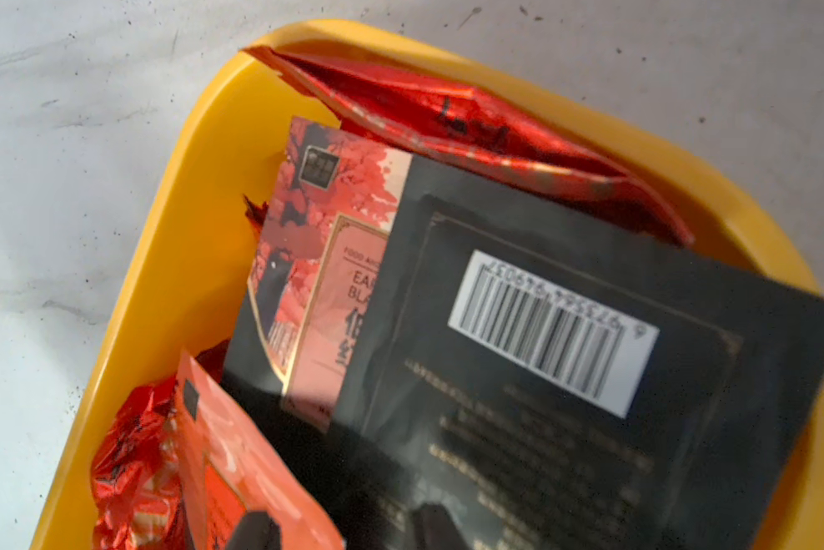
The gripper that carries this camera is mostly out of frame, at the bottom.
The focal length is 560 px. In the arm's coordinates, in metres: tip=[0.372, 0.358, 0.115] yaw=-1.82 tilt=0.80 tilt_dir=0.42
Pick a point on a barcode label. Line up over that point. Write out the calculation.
Barcode label: pixel (555, 331)
Going straight down, the gripper lands at: (421, 486)
Gap right in the picture ≈ 0.031 m
Gap up in the picture ≈ 0.033 m
Picture right, in the arm's axes = (cos(yaw), sin(yaw)) = (cos(-1.82), sin(-1.82)) = (-0.247, -0.969)
Picture up, in the arm's axes = (-sin(yaw), cos(yaw)) = (0.969, -0.247)
Move = gap right * picture right + gap up * picture up = 0.031 * (-0.247, -0.969) + 0.033 * (0.969, -0.247) = (0.024, -0.038) m
Target = tip + move = (0.372, 0.358) + (0.024, -0.038) = (0.396, 0.320) m
Distance to move = sqrt(0.024^2 + (-0.038)^2) = 0.045 m
Lined up before the move (within 0.02 m)? 0.045 >= 0.02, so no
